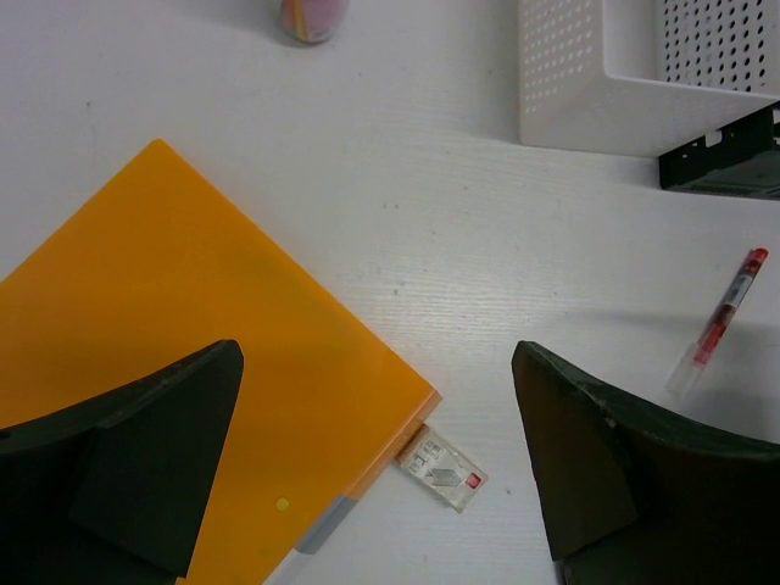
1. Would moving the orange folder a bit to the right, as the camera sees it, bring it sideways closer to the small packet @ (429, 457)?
yes
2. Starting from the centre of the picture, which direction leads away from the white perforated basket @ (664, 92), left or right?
left
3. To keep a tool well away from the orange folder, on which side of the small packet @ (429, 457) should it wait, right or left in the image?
right
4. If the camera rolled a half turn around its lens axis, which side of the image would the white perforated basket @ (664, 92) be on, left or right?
left
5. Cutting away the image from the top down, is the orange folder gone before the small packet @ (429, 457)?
yes
